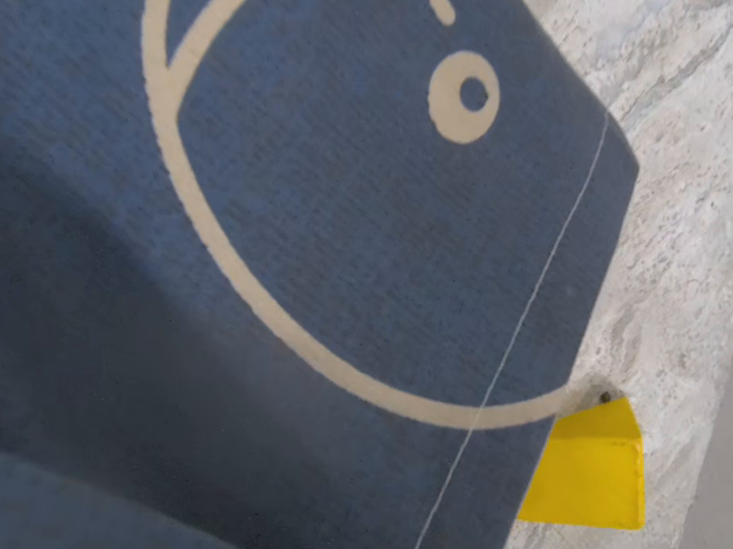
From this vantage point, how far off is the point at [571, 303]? Approximately 6.5 inches.
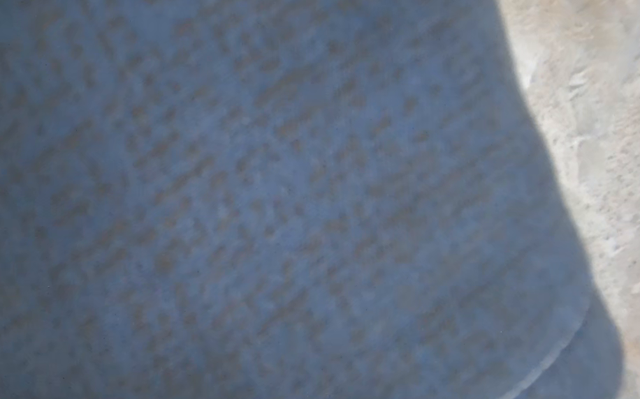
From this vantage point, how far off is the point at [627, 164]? Approximately 6.1 inches.
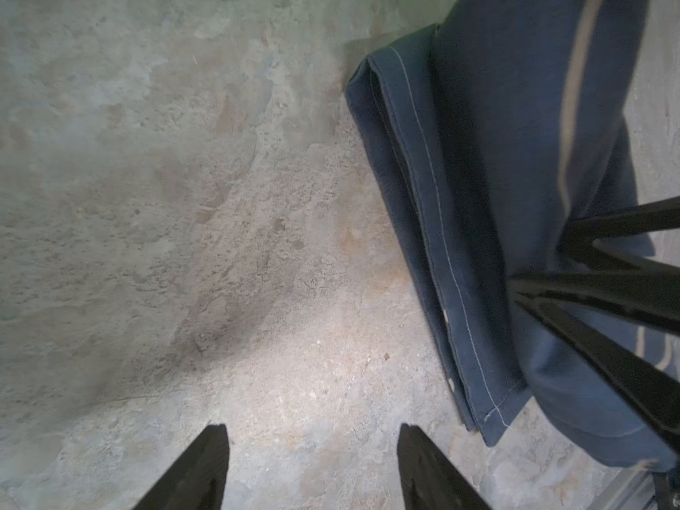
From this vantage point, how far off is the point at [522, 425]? Approximately 8.8 inches.
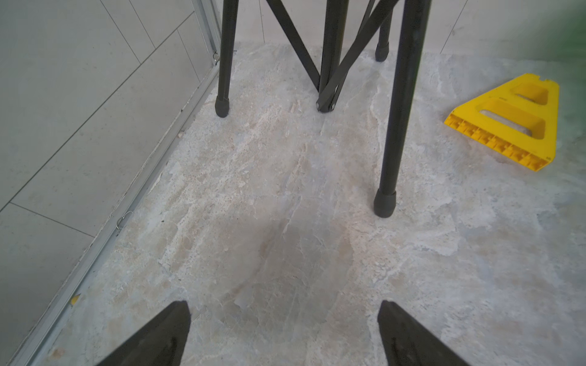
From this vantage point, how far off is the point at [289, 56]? Approximately 13.1 inches.
